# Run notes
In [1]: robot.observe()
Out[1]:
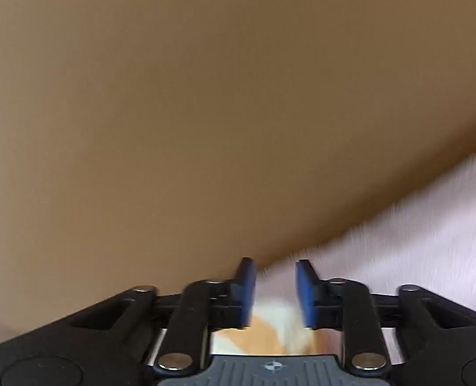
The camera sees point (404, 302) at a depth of 7.7 centimeters.
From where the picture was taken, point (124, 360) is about 5.6 centimeters away.
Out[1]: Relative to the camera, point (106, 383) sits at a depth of 4.9 centimeters.
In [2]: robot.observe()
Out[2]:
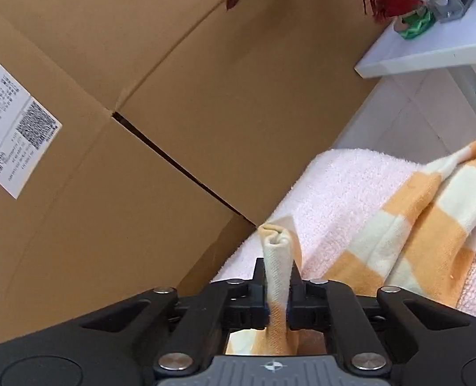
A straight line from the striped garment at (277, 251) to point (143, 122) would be 19.7 centimeters long.
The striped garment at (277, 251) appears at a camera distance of 10.5 centimeters.
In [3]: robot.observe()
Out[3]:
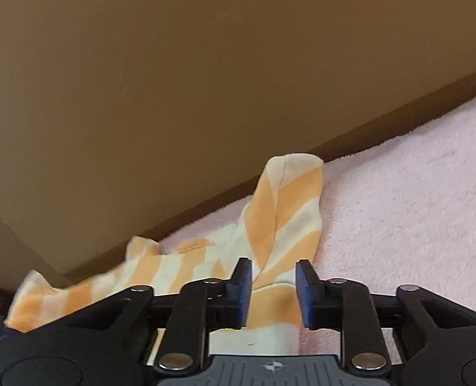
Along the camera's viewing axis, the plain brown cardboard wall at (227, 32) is 21.2 centimeters out.
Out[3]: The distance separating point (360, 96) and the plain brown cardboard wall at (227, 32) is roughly 10.7 centimeters.
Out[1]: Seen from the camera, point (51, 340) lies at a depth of 5.9 centimeters.
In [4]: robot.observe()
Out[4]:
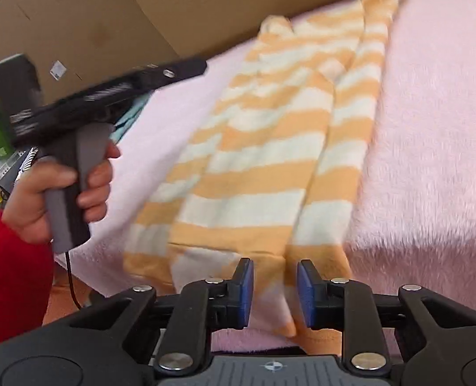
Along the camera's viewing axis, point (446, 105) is 16.0 centimeters out.
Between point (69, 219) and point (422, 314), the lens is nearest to point (422, 314).
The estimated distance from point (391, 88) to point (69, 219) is 25.3 centimeters.
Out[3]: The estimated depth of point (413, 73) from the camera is 20.0 centimeters.
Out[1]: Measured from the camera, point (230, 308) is 9.1 centimeters away.
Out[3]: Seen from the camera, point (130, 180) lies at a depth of 31.0 centimeters.
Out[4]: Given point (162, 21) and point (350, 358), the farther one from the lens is point (162, 21).
